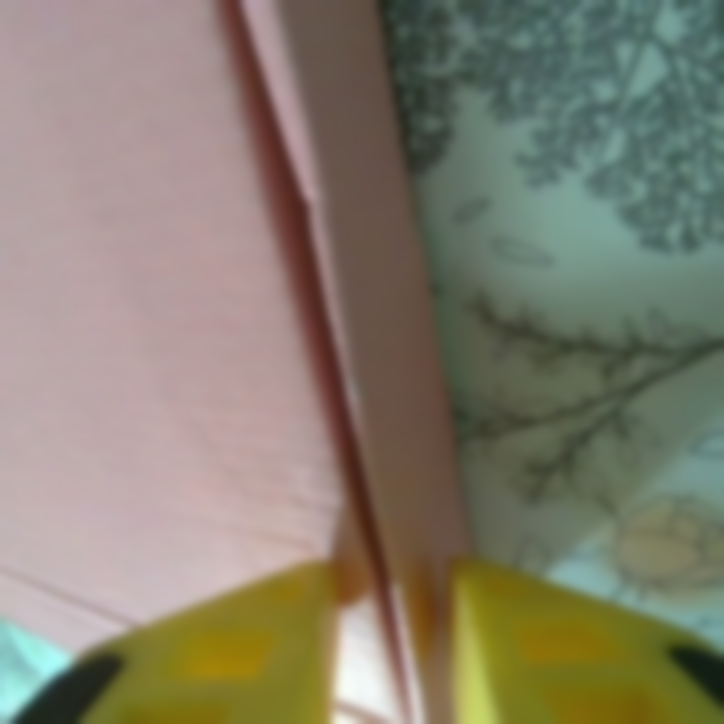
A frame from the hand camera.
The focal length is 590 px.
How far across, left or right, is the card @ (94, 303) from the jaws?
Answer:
left: 5.5 centimeters
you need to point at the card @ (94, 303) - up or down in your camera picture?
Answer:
up
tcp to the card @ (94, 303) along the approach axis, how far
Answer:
3.4 centimeters
